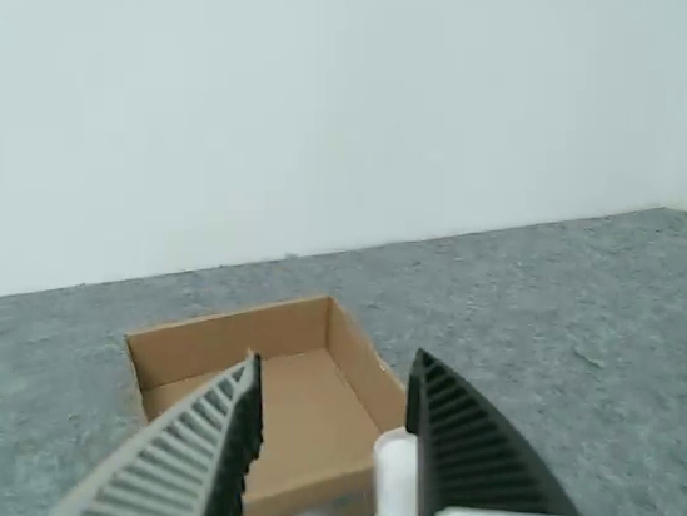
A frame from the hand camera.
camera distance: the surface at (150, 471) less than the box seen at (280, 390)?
yep
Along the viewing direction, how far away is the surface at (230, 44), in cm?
44.1
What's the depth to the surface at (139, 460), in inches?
3.5
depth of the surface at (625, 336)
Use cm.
47.9
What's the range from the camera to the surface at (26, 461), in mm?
354
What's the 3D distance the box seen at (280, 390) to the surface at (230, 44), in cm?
26.8
